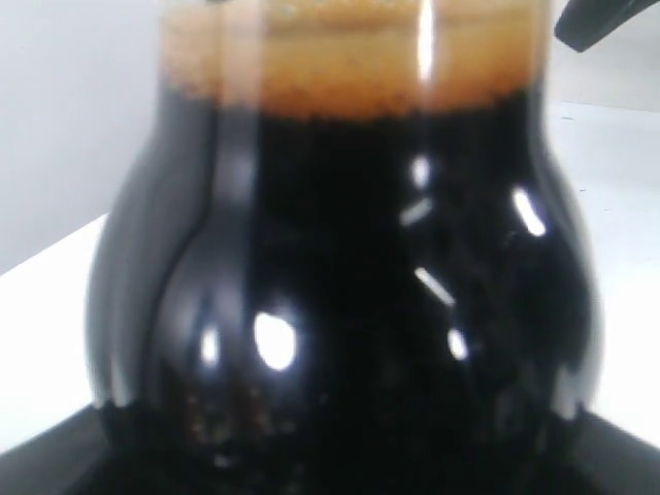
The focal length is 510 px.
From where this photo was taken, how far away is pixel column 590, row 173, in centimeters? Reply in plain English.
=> Its depth is about 47.8 cm.
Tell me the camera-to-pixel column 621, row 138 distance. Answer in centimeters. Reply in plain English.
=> Depth: 52.8 cm.
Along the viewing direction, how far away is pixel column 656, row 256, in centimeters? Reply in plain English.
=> About 37.3 cm from the camera.
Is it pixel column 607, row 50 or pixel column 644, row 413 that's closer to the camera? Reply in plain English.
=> That would be pixel column 644, row 413.
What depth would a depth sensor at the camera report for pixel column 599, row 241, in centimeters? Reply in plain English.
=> The camera is 39.3 cm from pixel column 599, row 241.
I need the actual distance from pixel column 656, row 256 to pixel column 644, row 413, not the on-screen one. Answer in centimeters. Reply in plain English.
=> I get 14.6 cm.
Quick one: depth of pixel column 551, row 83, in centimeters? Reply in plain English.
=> I'd say 68.1 cm.
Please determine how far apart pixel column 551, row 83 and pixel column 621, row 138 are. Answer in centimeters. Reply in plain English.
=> approx 18.2 cm
